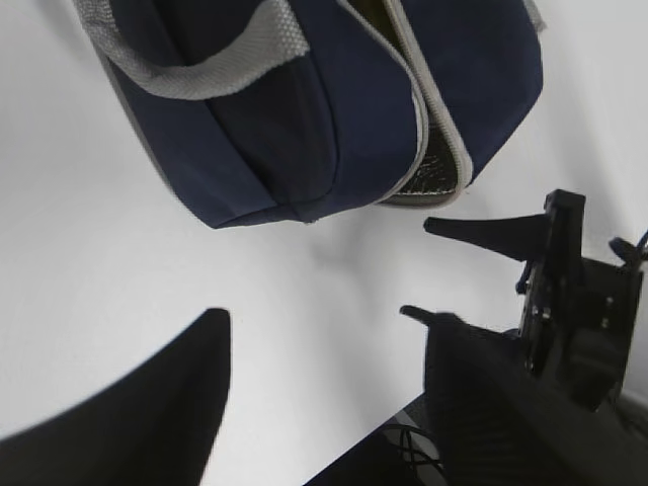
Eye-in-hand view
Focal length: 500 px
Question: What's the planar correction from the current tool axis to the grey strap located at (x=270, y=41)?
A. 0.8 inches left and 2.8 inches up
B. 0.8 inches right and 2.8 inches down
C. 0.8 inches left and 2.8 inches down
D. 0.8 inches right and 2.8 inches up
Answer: A.

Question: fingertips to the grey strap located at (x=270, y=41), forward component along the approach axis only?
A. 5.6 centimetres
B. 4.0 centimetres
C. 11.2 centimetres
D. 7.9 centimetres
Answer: D.

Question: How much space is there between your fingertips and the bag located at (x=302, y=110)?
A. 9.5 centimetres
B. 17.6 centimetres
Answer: A.

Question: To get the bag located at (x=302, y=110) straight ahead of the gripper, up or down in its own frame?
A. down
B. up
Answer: B.

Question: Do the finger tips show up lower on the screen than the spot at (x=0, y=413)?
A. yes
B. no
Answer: B.

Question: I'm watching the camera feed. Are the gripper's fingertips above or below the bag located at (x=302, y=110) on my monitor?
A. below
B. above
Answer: A.

